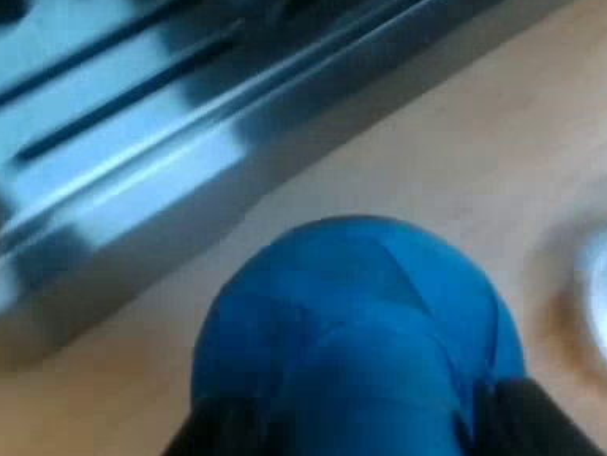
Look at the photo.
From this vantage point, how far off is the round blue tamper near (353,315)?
131 millimeters
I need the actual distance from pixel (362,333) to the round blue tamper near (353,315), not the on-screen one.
5 millimeters
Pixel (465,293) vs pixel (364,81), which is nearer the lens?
Pixel (465,293)
